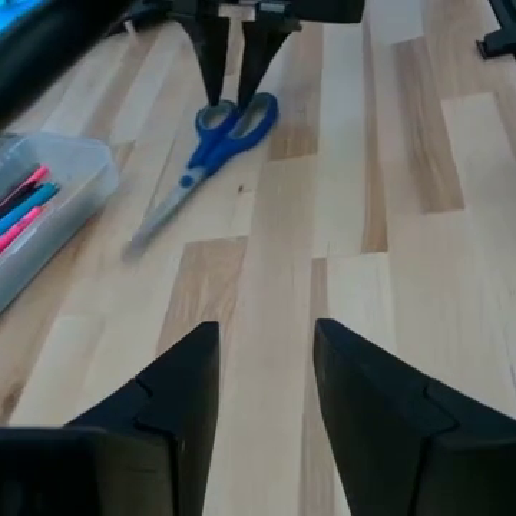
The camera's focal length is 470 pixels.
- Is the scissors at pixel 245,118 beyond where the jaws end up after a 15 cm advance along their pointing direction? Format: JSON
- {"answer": true}
